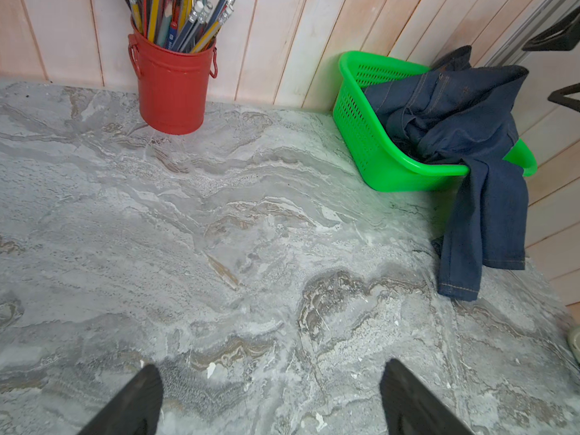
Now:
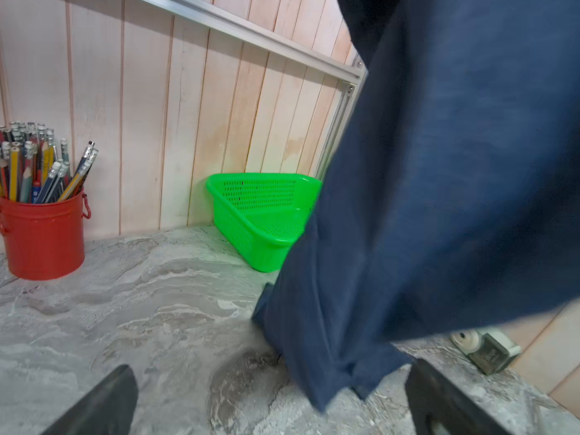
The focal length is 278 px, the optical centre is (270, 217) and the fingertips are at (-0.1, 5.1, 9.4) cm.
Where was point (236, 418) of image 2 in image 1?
[321, 329]
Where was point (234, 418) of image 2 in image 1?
[320, 329]
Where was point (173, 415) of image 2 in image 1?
[268, 305]
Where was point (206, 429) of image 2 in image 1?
[294, 327]
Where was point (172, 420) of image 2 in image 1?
[267, 308]
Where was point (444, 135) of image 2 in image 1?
out of view
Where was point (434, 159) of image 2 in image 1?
out of view
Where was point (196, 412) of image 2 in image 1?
[287, 309]
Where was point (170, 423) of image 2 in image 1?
[265, 310]
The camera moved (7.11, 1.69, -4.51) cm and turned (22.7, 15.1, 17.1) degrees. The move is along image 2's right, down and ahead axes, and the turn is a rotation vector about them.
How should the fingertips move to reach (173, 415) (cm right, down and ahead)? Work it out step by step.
Match in image 1: (268, 305)
Lens distortion: small
Corrected for the turn = (268, 305) rotated by (-22.7, -15.1, -17.1) degrees = (237, 464)
Disparity in x = 237 - 173 = 64 px
Pixels from centre = 237 - 270 = -33 px
Depth = (focal length · move right - pixels from centre · move ahead) / disparity = (278 · 7.11 - (-33) · (-4.51)) / 64 = (1976.58 - 148.83) / 64 = 1827.75 / 64 = 28.6 cm
Right of the camera ≈ -10.0 cm
Down from the camera ≈ 19.1 cm
Offset = (right, down, depth) - fingertips = (-10.0, 19.1, 28.6) - (-0.1, 5.1, 9.4) = (-9.9, 14.0, 19.2) cm
If I closed now, would that point be between the fingertips? no
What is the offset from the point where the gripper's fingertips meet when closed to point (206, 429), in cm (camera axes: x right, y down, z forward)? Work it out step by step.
Match in image 1: (294, 327)
Lens distortion: small
Corrected for the turn = (294, 327) rotated by (-22.7, -15.1, -17.1) degrees = (277, 481)
Disparity in x = 277 - 206 = 71 px
Pixels from centre = 277 - 270 = 7 px
Depth = (focal length · move right - pixels from centre · move ahead) / disparity = (278 · 7.11 - 7 · (-4.51)) / 71 = (1976.58 - (-31.57)) / 71 = 2008.15 / 71 = 28.3 cm
Right of the camera ≈ -6.5 cm
Down from the camera ≈ 20.1 cm
Offset = (right, down, depth) - fingertips = (-6.5, 20.1, 28.3) - (-0.1, 5.1, 9.4) = (-6.4, 15.0, 18.9) cm
If I closed now, would that point be between the fingertips? no
